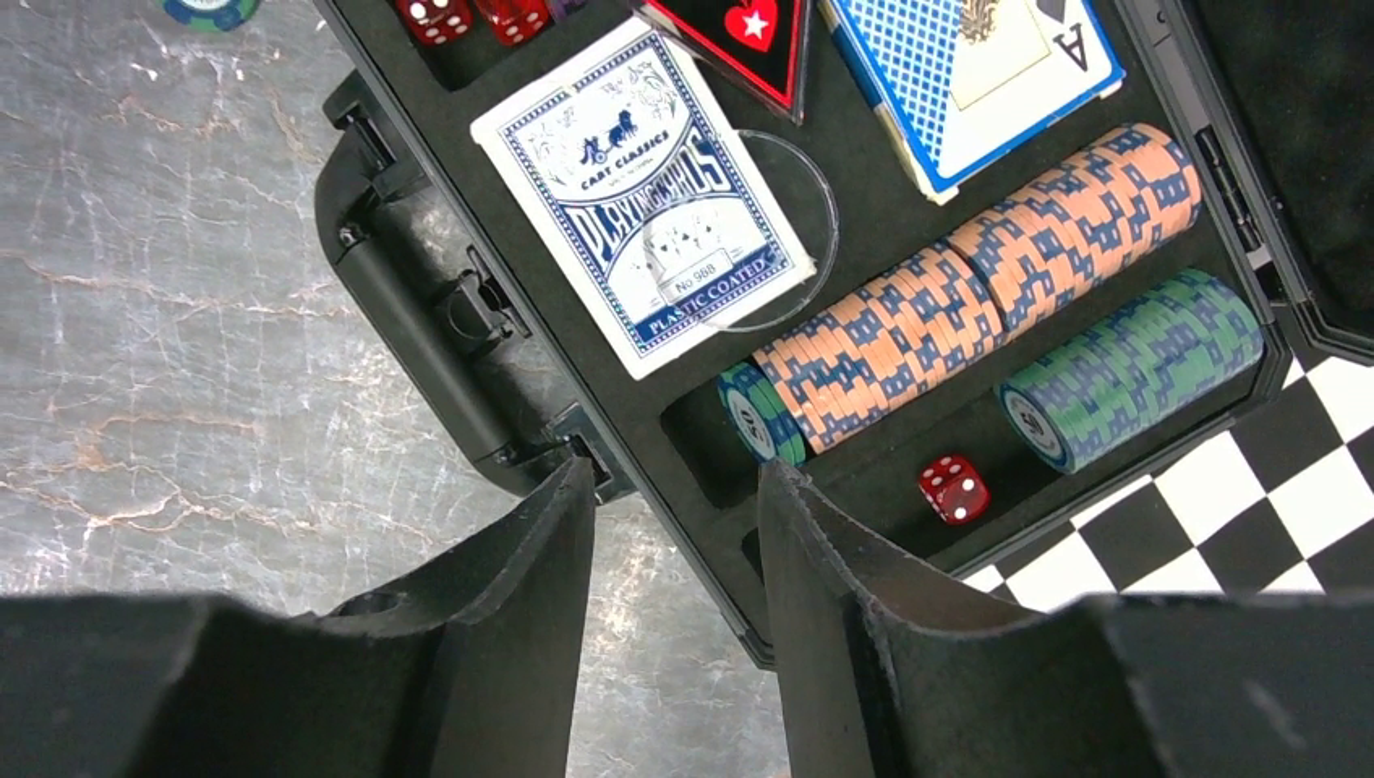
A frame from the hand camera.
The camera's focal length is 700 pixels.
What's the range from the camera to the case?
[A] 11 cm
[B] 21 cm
B
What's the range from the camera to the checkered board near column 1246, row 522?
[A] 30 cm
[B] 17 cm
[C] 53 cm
A
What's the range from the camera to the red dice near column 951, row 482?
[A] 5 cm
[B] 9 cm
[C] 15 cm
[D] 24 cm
D
